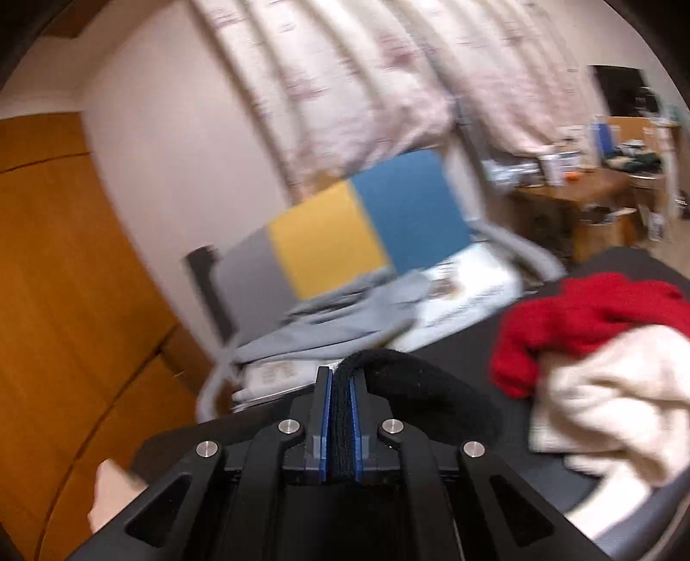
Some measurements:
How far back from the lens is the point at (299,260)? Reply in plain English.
From where the picture was taken, the point at (299,260) is about 1049 mm away.
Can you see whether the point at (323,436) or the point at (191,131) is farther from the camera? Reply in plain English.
Of the two, the point at (323,436) and the point at (191,131), the farther is the point at (191,131).
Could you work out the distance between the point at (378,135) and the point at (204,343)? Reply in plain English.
Measured in 3D, the distance from the point at (378,135) to the point at (204,343) is 1553 mm.
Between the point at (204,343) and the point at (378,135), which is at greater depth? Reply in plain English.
Of the two, the point at (204,343) and the point at (378,135), the farther is the point at (204,343).
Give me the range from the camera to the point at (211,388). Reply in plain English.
The point at (211,388) appears at a camera distance of 848 mm.
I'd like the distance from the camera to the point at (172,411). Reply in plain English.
Seen from the camera, the point at (172,411) lies at a depth of 1037 mm.
